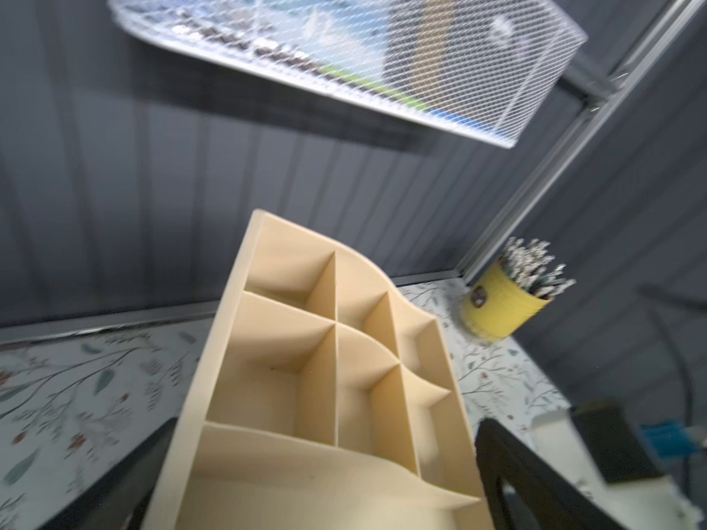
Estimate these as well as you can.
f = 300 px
please estimate depth for point <477, 339>
Give it in metres. Answer in JSON. -> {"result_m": 0.643}
Verify: point <354, 91> has smaller depth from the camera than point <512, 37>. Answer in JSON. -> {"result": true}
how far away is point <636, 369> from the camera in this shot
Give it in metres. Answer in JSON. -> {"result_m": 0.612}
Using depth, how far is point <512, 37> from point <477, 339>? Give it in metres. Answer in JSON. -> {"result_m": 0.511}
I'm checking: point <58, 296> further than 0.7 m from the camera? Answer in JSON. -> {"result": false}
